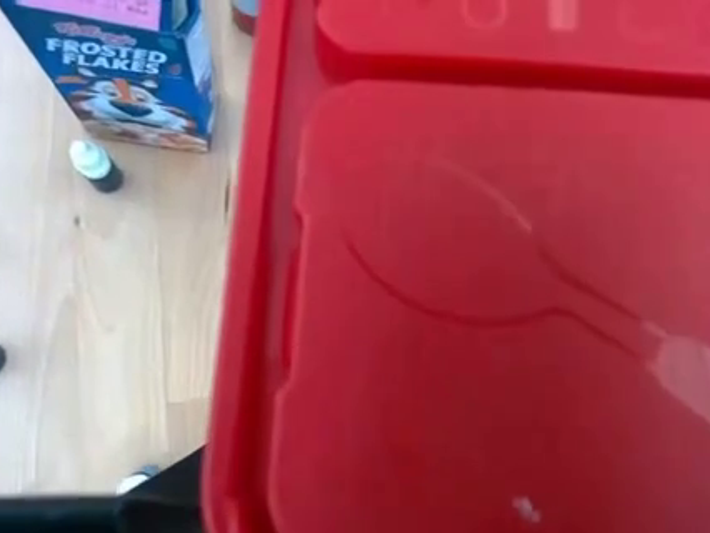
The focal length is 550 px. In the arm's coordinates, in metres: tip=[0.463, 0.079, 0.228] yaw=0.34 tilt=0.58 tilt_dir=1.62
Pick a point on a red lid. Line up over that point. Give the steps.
Red lid: at (552, 402)
Going straight down, the gripper lands at: (343, 399)
Gap right in the picture ≈ -0.005 m (as if seen from straight overhead; perspective puts the point's pixel right of the landing spot)
Gap up in the picture ≈ -0.002 m
Picture right, in the arm's axes = (cos(yaw), sin(yaw)) = (cos(0.34), sin(0.34)) = (0.943, 0.333)
Picture up, in the arm's axes = (-sin(yaw), cos(yaw)) = (-0.333, 0.943)
Move = gap right * picture right + gap up * picture up = -0.005 * (0.943, 0.333) + (-0.002) * (-0.333, 0.943) = (-0.004, -0.004) m
Goal = tip + move = (0.463, 0.079) + (-0.004, -0.004) = (0.459, 0.075) m
Distance to move = sqrt((-0.004)^2 + (-0.004)^2) = 0.006 m
Already lined up (within 0.02 m)? 0.006 < 0.02, so yes
